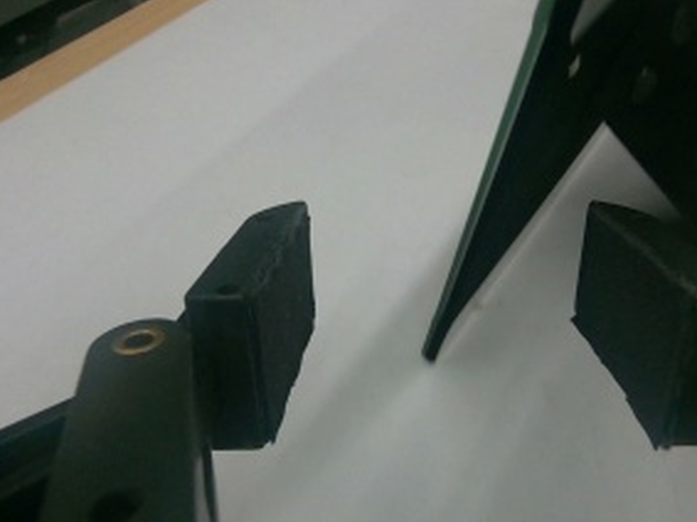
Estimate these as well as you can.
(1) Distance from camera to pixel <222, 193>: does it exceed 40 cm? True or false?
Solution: False.
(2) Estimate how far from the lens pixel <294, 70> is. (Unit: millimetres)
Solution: Around 327 mm.
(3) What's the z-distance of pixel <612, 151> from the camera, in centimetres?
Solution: Around 23.8 cm.
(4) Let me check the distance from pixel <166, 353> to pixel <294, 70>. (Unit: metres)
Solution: Around 0.284 m.
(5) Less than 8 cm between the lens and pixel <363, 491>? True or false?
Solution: False.
